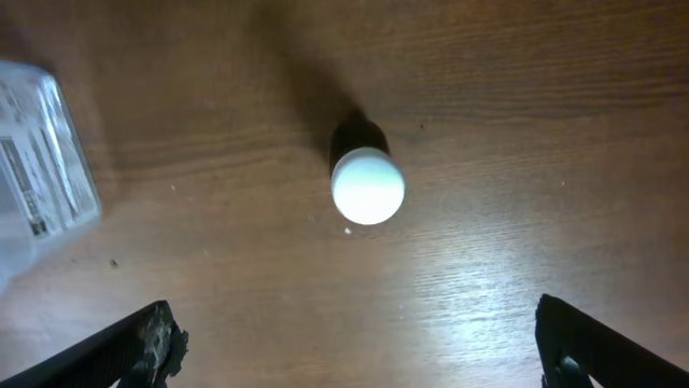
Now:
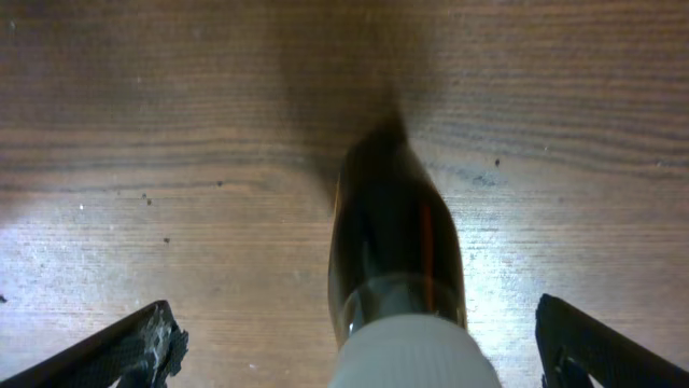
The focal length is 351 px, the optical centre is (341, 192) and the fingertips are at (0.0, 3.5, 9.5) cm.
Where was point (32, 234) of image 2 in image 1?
[141, 211]
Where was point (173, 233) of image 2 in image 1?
[231, 197]
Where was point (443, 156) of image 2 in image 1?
[388, 127]
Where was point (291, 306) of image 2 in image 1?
[310, 242]
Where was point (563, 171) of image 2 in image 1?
[463, 127]
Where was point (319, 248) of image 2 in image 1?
[324, 197]
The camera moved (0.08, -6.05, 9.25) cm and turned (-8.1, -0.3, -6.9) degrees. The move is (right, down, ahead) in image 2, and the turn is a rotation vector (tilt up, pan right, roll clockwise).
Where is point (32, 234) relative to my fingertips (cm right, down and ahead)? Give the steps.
Match in image 1: (141, 211)
Lens distortion: small
Corrected for the turn = (141, 211) rotated by (8.1, 0.3, 6.9) degrees = (144, 137)
Shift in x = 144 − 32 = 112 px
Pixels from centre = 144 − 341 = -197 px
Depth = (focal length × move right − pixels from centre × move ahead) ÷ shift = (351 × 0.08 − (-197) × 9.25) ÷ 112 = (28.08 − (-1822.25)) ÷ 112 = 1850.33 ÷ 112 = 16.5 cm
Right of the camera ≈ -14.7 cm
Down from the camera ≈ 2.0 cm
Offset = (right, down, depth) − fingertips = (-14.7, 2.0, 16.5) − (0.0, 3.5, 9.5) = (-14.7, -1.5, 7.0) cm
Between the fingers? no
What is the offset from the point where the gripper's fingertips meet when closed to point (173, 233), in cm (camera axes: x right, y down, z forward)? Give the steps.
Match in image 1: (231, 197)
Lens distortion: small
Corrected for the turn = (231, 197) rotated by (8.1, 0.3, 6.9) degrees = (235, 134)
Shift in y = 134 − 233 = -99 px
Pixels from centre = 134 − 192 = -58 px
Depth = (focal length × move down − pixels from centre × move ahead) ÷ shift = (351 × (-6.05) − (-58) × 9.25) ÷ (-99) = (-2123.55 − (-536.5)) ÷ (-99) = -1587.05 ÷ (-99) = 16.0 cm
Right of the camera = (x − centre x) × depth ÷ focal length = (173 − 341) × 16.0 ÷ 351 = -7.7 cm
Down from the camera = (y − centre y) × depth ÷ focal length = (233 − 192) × 16.0 ÷ 351 = 1.9 cm
Offset = (right, down, depth) − fingertips = (-7.7, 1.9, 16.0) − (0.0, 3.5, 9.5) = (-7.7, -1.6, 6.5) cm
Between the fingers? no
